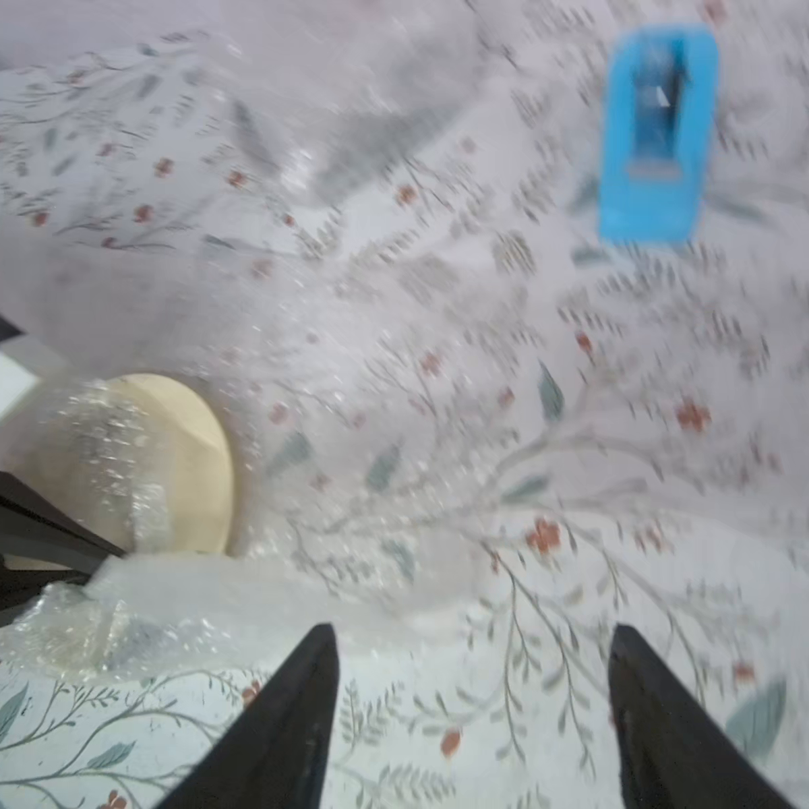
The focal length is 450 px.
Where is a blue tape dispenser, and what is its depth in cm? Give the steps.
Location: (660, 108)
Edges: (604, 129), (709, 138)
Size in the image = √((709 − 604)² + (138 − 129)²) = 105 px
Real size ≈ 5.2 cm
Distance from the camera = focal length × real size ÷ size in the image = 450 × 5.2 ÷ 105 = 22.3 cm
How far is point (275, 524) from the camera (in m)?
0.255
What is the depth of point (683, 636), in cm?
19.6
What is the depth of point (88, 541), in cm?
24.0
